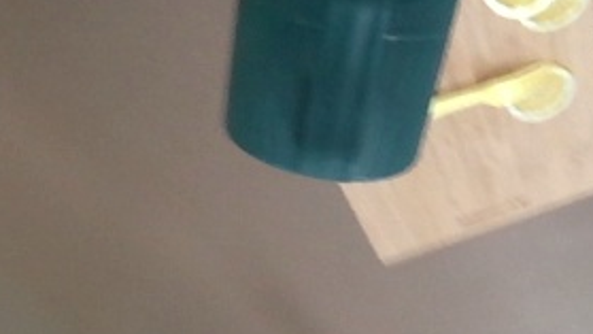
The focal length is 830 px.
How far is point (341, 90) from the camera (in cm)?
26.3
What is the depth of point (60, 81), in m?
0.587
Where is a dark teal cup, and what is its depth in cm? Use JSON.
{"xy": [343, 24], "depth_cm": 25.0}
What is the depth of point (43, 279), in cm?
74.8
